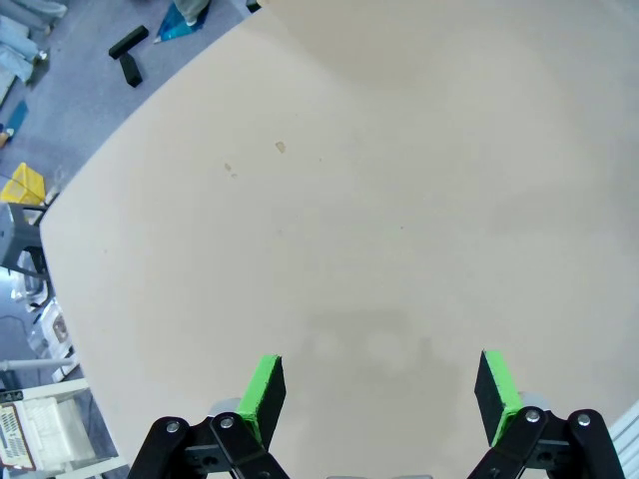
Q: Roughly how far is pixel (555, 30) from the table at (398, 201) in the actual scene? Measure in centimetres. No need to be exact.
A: 26 cm.
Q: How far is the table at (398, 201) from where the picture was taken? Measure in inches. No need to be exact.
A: 12 in.
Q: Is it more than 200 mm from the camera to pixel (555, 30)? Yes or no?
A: Yes.
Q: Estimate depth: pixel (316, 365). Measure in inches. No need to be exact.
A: 12 in.
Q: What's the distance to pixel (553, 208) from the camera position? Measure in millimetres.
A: 259 mm.
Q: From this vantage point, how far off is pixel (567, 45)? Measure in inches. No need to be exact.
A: 10 in.
